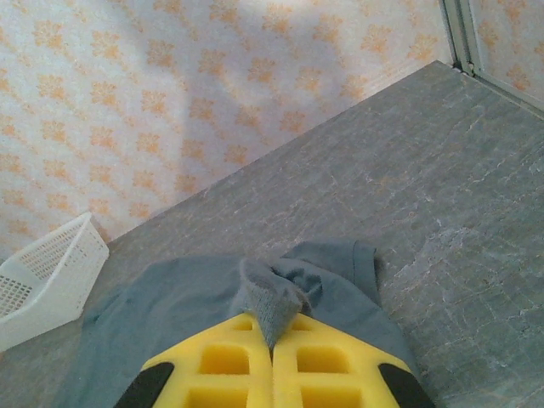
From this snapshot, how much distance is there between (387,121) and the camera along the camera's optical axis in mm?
587

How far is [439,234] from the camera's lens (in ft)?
1.25

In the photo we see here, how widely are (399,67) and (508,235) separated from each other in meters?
0.43

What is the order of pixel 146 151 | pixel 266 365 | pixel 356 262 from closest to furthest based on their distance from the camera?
pixel 266 365 → pixel 356 262 → pixel 146 151

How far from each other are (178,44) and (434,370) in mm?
619

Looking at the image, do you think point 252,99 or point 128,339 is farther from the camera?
point 252,99

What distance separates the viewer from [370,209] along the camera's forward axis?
0.46m

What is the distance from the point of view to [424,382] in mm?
289

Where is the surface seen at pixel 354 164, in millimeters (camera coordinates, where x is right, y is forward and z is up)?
(132, 552, 61)

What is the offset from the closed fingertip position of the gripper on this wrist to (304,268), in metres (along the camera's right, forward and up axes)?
(0.037, 0.327, -0.049)

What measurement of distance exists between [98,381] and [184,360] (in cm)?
57.5

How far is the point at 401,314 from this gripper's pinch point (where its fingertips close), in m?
0.29

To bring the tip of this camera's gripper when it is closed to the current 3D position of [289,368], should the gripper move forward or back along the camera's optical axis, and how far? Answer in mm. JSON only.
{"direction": "back", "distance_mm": 31}

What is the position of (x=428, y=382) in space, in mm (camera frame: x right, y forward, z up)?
(134, 287, -158)

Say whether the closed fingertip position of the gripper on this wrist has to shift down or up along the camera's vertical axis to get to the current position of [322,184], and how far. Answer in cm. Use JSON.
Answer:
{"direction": "up", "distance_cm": 6.4}

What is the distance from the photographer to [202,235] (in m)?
0.65

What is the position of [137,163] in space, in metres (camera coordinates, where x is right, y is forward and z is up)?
(-0.307, 0.735, 0.084)

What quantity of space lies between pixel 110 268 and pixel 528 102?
84.3 centimetres

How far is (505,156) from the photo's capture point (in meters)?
0.41

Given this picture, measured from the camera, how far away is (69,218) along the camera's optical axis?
0.81 metres

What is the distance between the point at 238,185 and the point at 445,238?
17.23 inches

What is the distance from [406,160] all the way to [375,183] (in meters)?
0.06

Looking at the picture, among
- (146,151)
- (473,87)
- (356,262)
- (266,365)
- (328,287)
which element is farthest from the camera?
(146,151)

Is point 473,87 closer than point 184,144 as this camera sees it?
Yes

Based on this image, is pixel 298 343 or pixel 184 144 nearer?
pixel 298 343

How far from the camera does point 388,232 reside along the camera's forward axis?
0.42 m

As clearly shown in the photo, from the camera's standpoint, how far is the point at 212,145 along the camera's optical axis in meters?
0.72
